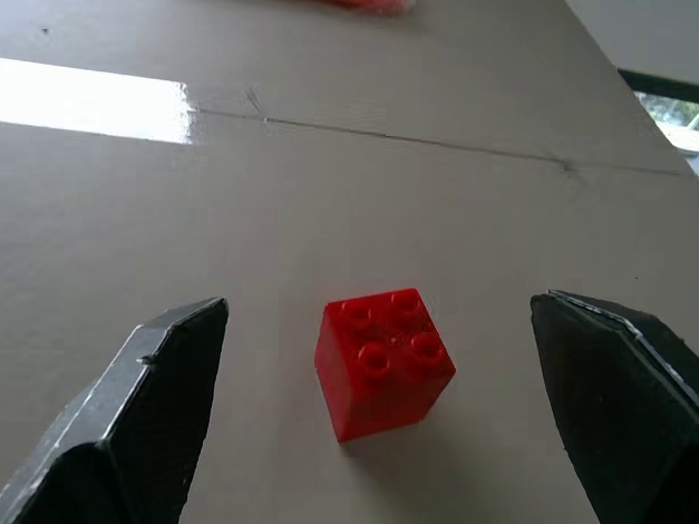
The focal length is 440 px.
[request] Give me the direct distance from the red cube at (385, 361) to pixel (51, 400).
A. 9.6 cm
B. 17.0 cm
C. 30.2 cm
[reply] A. 9.6 cm
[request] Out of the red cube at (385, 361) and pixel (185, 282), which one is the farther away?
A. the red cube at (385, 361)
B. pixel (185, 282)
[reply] B. pixel (185, 282)
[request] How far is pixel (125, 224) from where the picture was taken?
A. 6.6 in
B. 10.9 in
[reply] A. 6.6 in
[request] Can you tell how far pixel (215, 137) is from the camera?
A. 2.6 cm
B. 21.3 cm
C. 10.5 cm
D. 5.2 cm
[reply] B. 21.3 cm
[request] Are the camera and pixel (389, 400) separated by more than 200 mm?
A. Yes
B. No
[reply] B. No
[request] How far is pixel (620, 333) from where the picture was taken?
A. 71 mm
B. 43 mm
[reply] A. 71 mm
